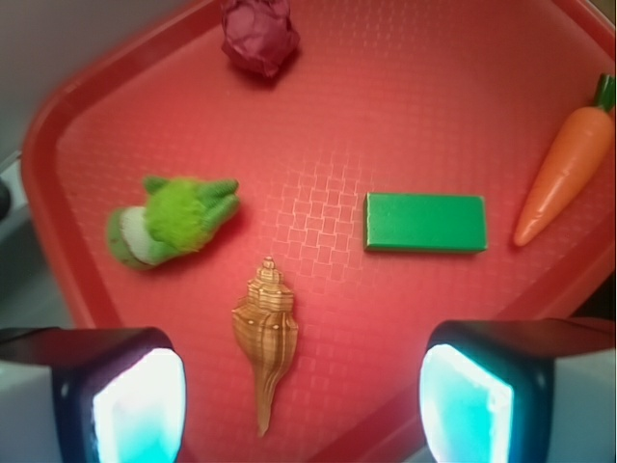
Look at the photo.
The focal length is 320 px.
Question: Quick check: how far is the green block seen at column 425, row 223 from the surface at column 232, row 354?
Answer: 12.3 cm.

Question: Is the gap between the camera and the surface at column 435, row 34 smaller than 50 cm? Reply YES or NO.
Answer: YES.

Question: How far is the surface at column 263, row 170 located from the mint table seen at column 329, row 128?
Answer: Can't see any mint table.

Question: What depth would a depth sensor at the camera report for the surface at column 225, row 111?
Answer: 21.0 cm.

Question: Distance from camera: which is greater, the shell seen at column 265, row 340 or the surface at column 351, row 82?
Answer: The surface at column 351, row 82.

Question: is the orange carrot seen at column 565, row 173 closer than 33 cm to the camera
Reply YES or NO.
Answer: YES.

